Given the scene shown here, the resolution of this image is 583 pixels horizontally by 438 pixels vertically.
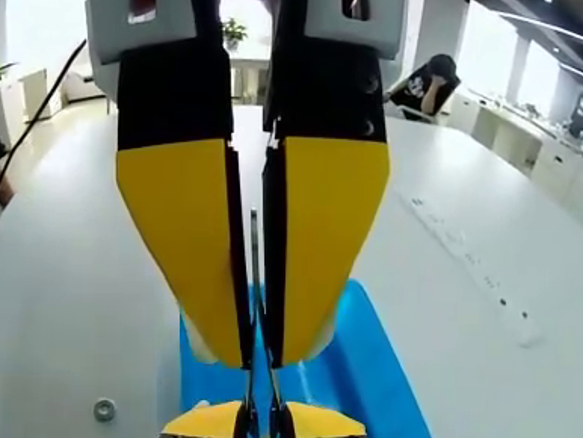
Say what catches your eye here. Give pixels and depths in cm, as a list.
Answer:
- washer [103,408]: 15.4 cm

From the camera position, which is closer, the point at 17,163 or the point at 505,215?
the point at 505,215

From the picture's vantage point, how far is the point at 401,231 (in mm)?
378

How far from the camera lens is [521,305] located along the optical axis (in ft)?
0.96

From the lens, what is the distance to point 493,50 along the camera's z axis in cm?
356.8

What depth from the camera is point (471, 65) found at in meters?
3.64

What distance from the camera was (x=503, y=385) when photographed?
8.09 inches

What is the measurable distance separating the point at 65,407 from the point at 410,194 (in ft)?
1.62

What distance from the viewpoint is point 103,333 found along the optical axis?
0.20 meters

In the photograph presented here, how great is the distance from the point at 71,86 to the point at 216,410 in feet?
16.29

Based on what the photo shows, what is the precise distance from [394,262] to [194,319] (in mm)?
299

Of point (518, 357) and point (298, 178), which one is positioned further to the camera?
point (518, 357)

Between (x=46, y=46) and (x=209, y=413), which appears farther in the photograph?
(x=46, y=46)

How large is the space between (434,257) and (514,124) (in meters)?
2.86

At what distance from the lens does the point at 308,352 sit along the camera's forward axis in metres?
0.06

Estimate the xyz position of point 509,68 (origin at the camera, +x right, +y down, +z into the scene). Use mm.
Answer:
(3410, -2461, 3721)

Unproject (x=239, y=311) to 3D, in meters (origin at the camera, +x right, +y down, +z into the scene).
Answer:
(-0.010, 0.018, 0.060)

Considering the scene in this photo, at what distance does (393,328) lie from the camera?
25.1 cm
